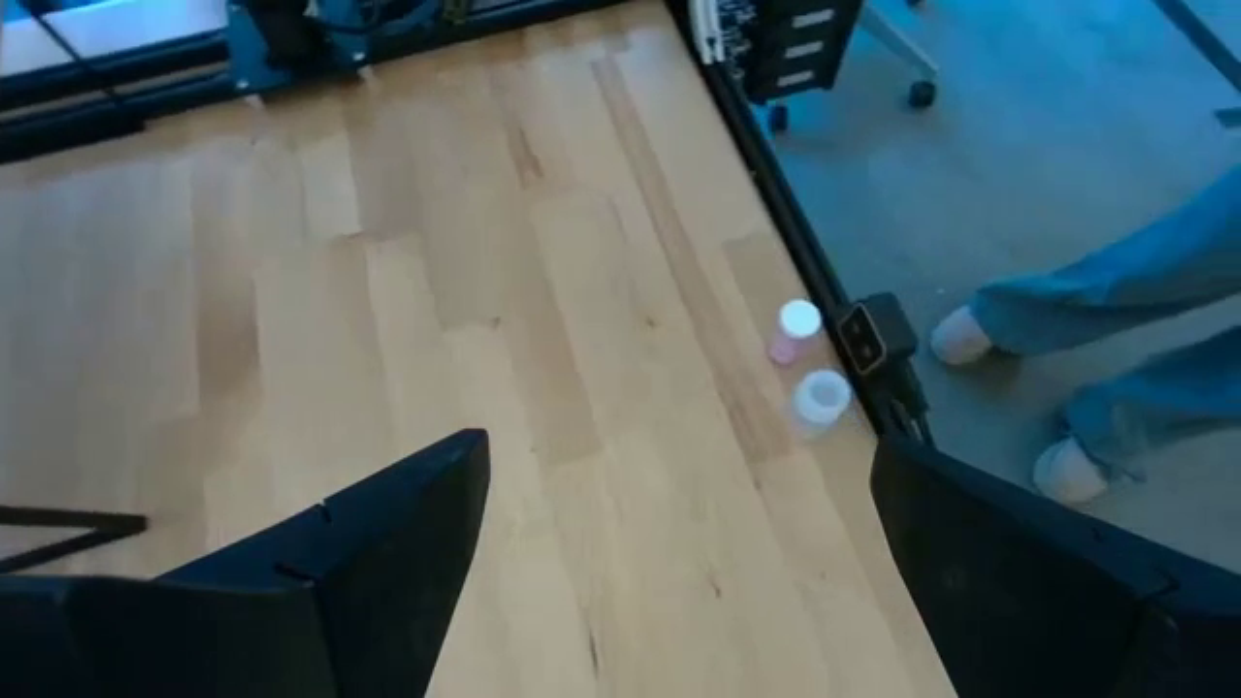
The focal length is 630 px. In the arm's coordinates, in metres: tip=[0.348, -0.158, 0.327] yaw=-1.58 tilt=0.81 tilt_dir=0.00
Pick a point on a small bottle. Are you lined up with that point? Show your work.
Small bottle: at (799, 313)
Where the gripper would land if lowered vertically: (654, 611)
Error right in the image: about 0.100 m
Error up in the image: about 0.180 m
Image right, in the arm's axes = (cos(yaw), sin(yaw)) = (cos(-1.58), sin(-1.58)) = (-0.009, -1.000)
Image up, in the arm's axes = (-sin(yaw), cos(yaw)) = (1.000, -0.009)
Move = error right * image right + error up * image up = 0.100 * (-0.009, -1.000) + 0.180 * (1.000, -0.009) = (0.179, -0.102) m
New position = tip + move = (0.348, -0.158) + (0.179, -0.102) = (0.527, -0.260) m
Distance to move = sqrt(0.179^2 + (-0.102)^2) = 0.206 m
Lined up (within 0.02 m)? 0.206 >= 0.02, so no
